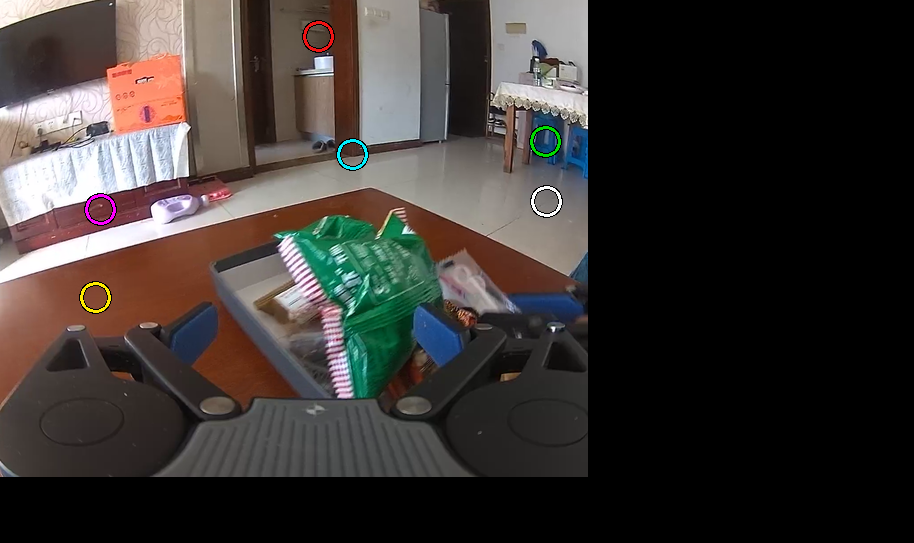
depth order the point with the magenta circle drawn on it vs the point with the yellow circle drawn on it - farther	the point with the magenta circle drawn on it
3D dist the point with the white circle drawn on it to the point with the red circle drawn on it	3.01 m
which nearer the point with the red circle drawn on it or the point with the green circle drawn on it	the point with the green circle drawn on it
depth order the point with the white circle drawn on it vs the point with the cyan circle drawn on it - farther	the point with the cyan circle drawn on it
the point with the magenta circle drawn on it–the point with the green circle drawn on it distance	4.16 m
